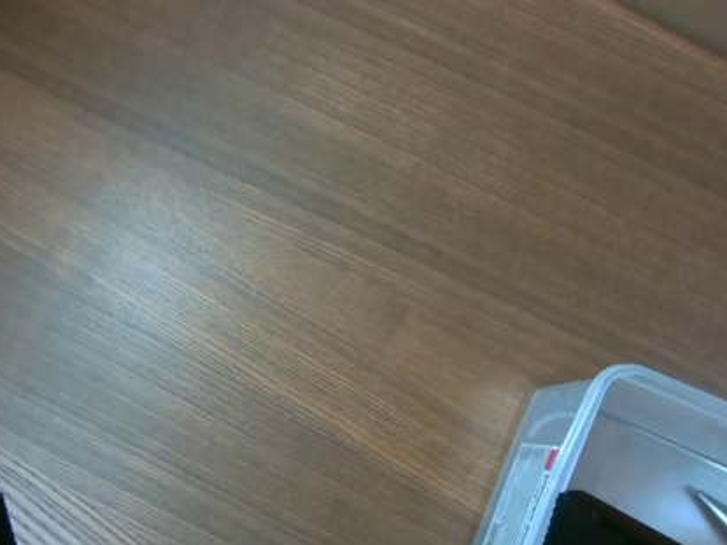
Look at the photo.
(1) How far must the jaws travel forward to reach the level of the container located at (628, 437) (metres)?
Solution: About 0.234 m
(2) The container sideways from the fingers: how far (metres)?
Solution: Right: 0.230 m
